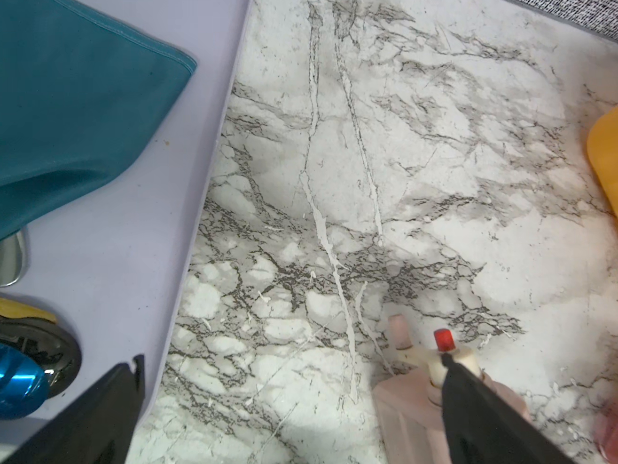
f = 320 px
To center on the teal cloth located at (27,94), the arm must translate left.
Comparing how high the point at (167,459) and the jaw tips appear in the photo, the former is lower.
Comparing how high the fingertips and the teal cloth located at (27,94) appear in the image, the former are lower.
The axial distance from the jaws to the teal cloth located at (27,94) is 15.2 centimetres.
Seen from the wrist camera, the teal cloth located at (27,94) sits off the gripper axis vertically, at 5.2 centimetres up.
